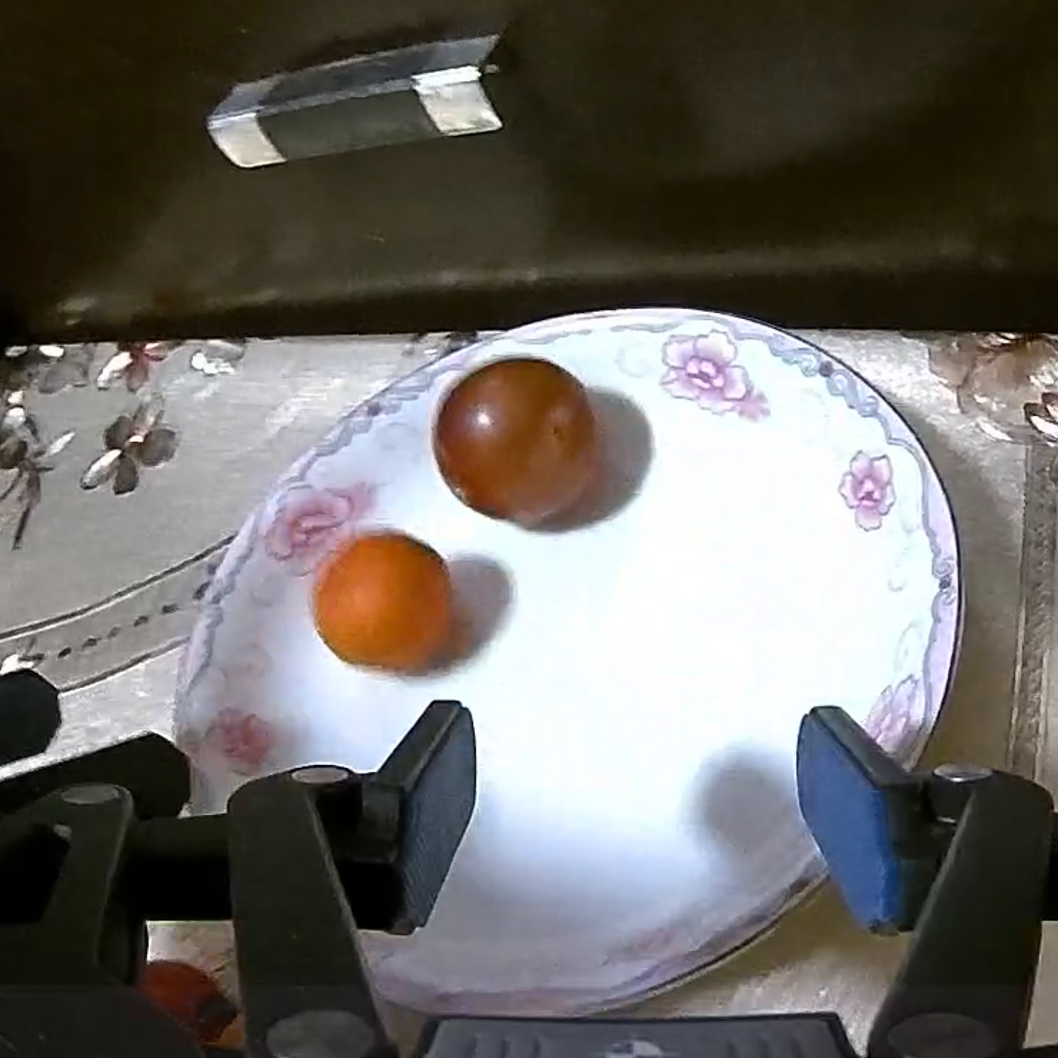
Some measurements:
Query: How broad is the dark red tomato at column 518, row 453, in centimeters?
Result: Approx. 3.9cm.
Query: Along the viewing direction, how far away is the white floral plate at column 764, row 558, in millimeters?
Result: Approx. 244mm.
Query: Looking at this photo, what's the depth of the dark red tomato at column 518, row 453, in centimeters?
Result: Approx. 24.3cm.
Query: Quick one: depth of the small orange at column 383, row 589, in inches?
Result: Approx. 9.2in.
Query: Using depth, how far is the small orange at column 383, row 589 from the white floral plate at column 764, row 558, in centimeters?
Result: Approx. 8.8cm.
